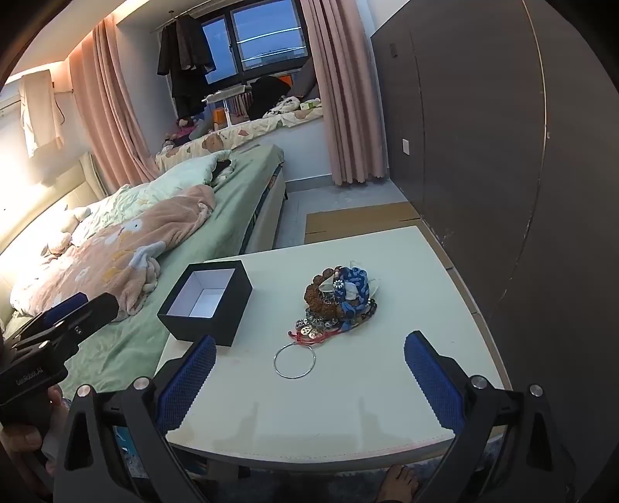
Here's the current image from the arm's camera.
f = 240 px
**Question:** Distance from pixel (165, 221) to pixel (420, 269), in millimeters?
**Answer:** 668 millimeters

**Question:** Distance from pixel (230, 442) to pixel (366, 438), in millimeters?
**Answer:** 143 millimeters

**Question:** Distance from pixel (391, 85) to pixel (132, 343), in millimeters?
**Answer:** 1738 millimeters

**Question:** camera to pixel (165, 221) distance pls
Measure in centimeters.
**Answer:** 60.4 centimeters

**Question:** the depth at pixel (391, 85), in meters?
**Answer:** 1.129 meters

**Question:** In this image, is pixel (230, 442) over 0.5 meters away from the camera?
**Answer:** no

